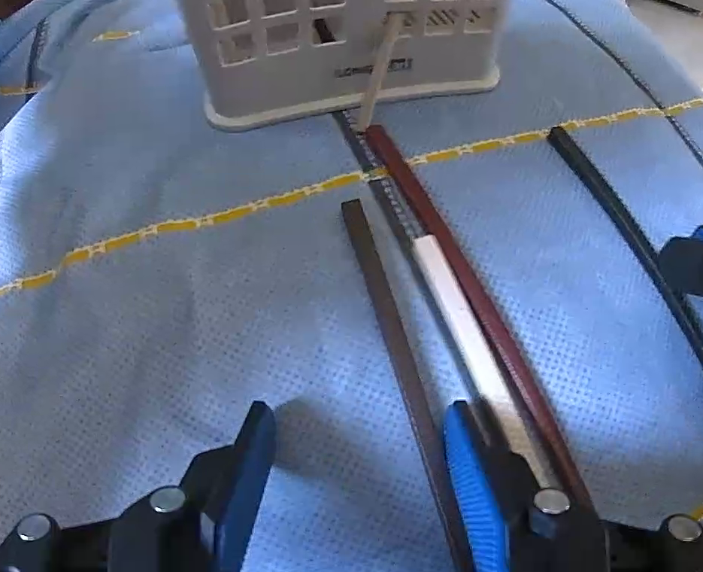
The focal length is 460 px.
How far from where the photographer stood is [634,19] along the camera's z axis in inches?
9.46

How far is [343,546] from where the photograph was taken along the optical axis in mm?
110

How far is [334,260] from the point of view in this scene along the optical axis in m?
0.152

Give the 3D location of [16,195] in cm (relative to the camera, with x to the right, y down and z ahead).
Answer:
(-14.8, -4.1, 16.3)

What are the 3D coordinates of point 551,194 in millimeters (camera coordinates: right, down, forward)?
(78, -36, 166)

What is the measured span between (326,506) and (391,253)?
8.3 centimetres

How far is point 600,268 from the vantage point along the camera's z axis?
15.0cm

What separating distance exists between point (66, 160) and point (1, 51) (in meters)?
0.115

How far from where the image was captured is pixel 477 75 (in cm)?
19.1

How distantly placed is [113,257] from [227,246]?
0.043 meters

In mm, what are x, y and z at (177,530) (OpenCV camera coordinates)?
(-30, 41, 66)

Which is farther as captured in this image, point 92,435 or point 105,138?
point 105,138

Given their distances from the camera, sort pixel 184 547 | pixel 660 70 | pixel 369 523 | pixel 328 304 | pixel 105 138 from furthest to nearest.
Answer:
pixel 660 70 → pixel 105 138 → pixel 328 304 → pixel 369 523 → pixel 184 547

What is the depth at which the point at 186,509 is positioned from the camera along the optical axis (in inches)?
2.77

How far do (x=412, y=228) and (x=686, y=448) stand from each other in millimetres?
123

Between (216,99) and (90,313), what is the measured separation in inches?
3.89

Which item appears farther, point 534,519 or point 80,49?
point 80,49

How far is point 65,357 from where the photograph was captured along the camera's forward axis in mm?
131

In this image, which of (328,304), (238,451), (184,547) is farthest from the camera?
(328,304)

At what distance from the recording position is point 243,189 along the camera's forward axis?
16.6cm

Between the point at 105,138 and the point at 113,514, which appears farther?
the point at 105,138

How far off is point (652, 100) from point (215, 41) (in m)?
0.217

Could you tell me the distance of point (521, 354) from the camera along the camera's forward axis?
0.135 meters
